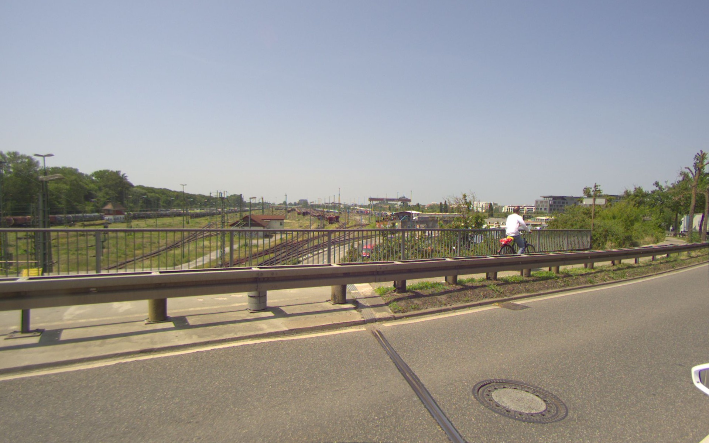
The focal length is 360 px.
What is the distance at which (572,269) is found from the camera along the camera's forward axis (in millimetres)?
10188

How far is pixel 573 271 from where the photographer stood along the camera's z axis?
9737 mm

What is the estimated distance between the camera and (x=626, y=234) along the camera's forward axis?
2455 centimetres

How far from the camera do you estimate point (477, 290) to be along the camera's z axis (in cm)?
720

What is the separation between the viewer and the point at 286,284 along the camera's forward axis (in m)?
5.35

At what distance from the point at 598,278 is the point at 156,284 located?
1036cm

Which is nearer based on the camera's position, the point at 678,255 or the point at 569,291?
the point at 569,291

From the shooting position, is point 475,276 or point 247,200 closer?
point 475,276

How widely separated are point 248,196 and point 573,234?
35.8 meters

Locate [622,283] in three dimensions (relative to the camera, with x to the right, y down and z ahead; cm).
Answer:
(685, 147, 941)

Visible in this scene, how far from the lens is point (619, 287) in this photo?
8743 mm

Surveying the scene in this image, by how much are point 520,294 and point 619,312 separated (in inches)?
67.1

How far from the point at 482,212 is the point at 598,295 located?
13.3m

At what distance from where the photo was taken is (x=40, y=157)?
2408cm

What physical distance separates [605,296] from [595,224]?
46.4ft

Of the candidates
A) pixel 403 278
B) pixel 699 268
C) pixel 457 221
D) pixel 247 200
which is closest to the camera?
pixel 403 278

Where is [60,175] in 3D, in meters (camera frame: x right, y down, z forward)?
(-11.60, -1.83, 14.19)

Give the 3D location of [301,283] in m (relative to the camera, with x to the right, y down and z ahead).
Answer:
(-0.84, 0.86, 5.44)

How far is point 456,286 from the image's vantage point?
284 inches

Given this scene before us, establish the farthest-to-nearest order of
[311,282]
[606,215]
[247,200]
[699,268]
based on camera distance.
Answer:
[247,200]
[606,215]
[699,268]
[311,282]

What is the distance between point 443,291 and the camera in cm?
698

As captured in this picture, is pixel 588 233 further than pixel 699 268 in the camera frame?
Yes

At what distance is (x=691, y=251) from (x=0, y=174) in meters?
67.7
